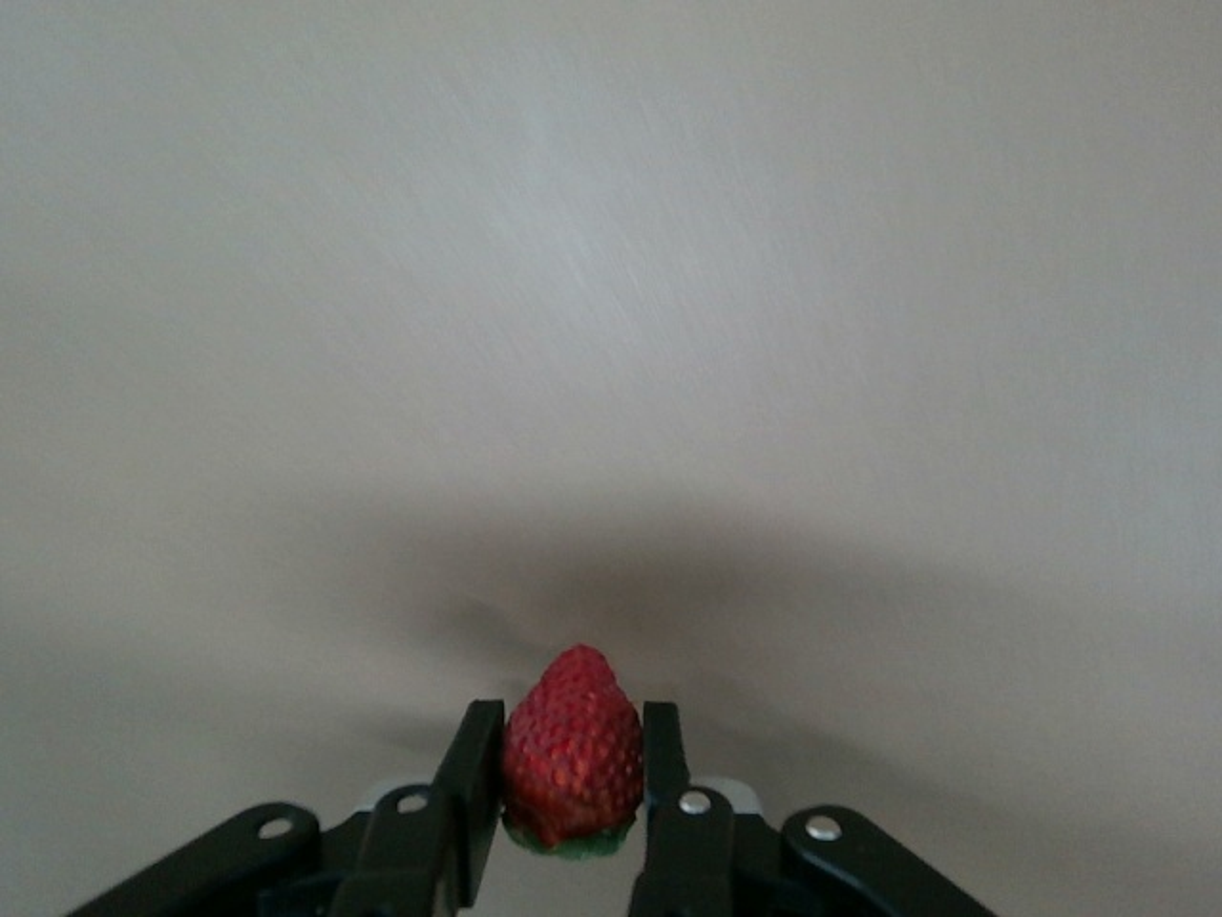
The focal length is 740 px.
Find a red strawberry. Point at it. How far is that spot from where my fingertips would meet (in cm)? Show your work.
Where the fingertips would meet: pixel (570, 746), depth: about 16.4 cm
Red strawberry: pixel (569, 759), depth: about 13.8 cm
Forward = object depth - fingertip depth = 13.8 - 16.4 = -2.6 cm
Right of the fingertips: about 0.2 cm
Down from the fingertips: about -0.8 cm
Straight-line distance = sqrt(forward^2 + right^2 + down^2) = sqrt((-2.6)^2 + 0.2^2 + (-0.8)^2) = 2.7 cm
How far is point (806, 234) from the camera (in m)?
0.18
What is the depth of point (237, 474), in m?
0.18
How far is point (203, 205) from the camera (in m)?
0.18
